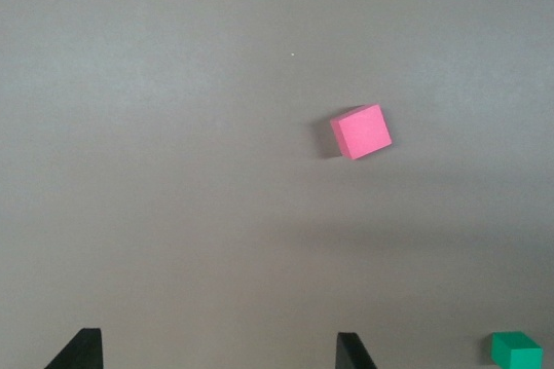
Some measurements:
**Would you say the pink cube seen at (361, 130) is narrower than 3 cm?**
nope

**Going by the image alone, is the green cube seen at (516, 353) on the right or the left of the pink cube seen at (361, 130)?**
right

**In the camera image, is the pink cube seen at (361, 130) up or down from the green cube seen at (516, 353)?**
up

